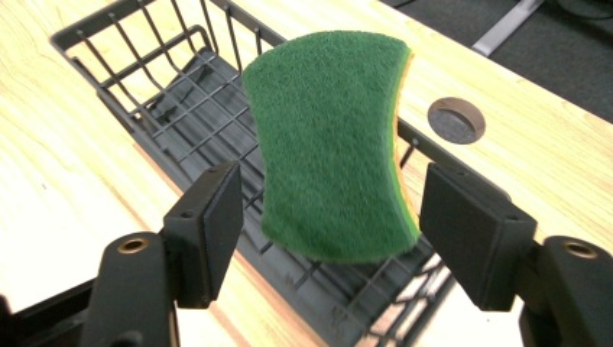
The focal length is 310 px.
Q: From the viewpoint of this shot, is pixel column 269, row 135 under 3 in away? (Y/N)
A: N
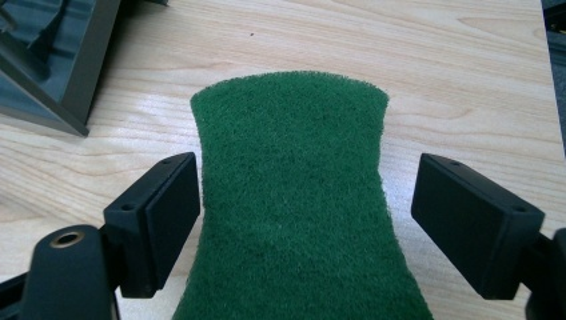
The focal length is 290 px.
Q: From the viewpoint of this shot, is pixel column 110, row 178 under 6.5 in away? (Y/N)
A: Y
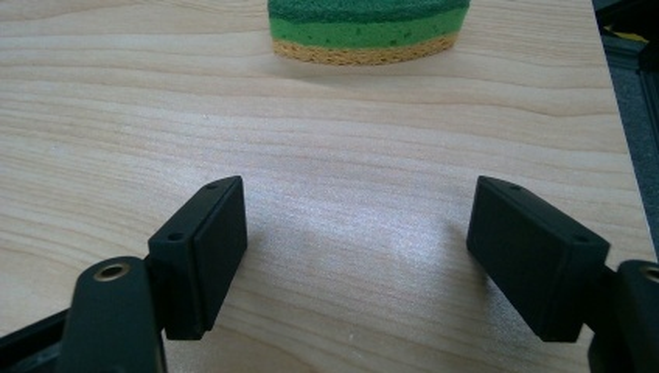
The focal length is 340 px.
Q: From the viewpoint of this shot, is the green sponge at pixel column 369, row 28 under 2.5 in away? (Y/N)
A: N
